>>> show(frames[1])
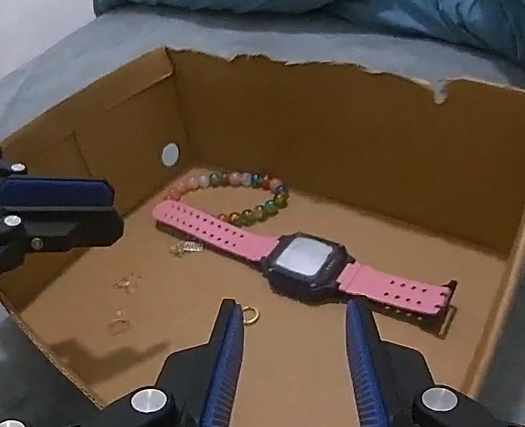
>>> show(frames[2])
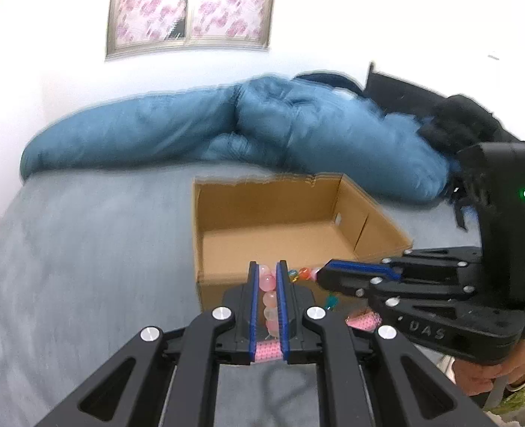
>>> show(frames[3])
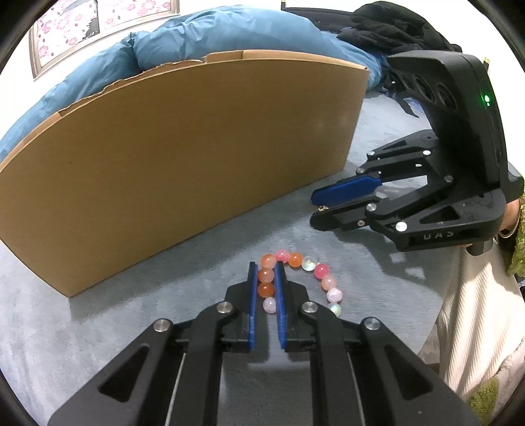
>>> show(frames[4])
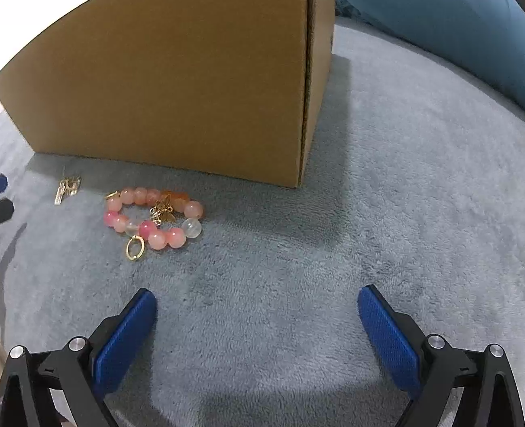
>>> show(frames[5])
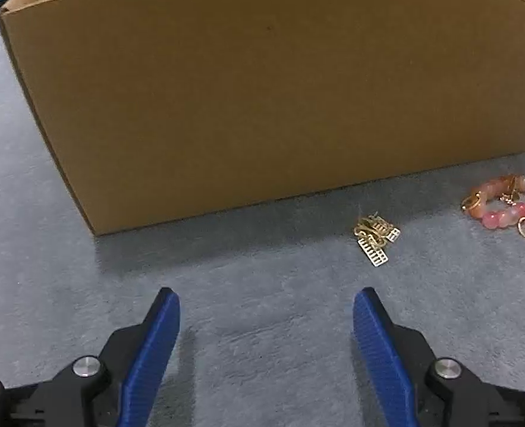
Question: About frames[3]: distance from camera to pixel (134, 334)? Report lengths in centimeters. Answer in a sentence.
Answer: Relative to the camera, pixel (134, 334) sits at a depth of 9.1cm.

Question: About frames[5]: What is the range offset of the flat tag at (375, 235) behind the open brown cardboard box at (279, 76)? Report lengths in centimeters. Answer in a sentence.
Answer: The flat tag at (375, 235) is farther from the camera than the open brown cardboard box at (279, 76) by 4.5cm.

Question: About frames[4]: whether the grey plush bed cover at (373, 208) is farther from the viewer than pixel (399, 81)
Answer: No.

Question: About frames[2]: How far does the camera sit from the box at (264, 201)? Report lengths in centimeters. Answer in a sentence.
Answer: The image puts the box at (264, 201) at a depth of 42.9cm.

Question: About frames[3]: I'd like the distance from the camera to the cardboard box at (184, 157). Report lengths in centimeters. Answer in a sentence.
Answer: The image puts the cardboard box at (184, 157) at a depth of 9.3cm.

